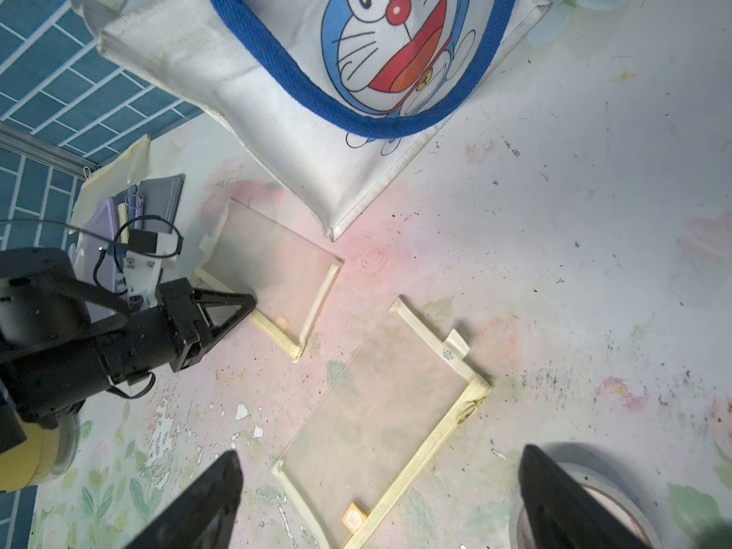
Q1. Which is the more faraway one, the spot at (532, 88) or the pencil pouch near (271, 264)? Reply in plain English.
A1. Looking at the spot at (532, 88) and the pencil pouch near (271, 264), the one further back is the pencil pouch near (271, 264).

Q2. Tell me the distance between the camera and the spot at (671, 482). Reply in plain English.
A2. The spot at (671, 482) appears at a camera distance of 209 mm.

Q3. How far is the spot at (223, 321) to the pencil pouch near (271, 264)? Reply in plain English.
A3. The straight-line distance between the spot at (223, 321) and the pencil pouch near (271, 264) is 91 mm.

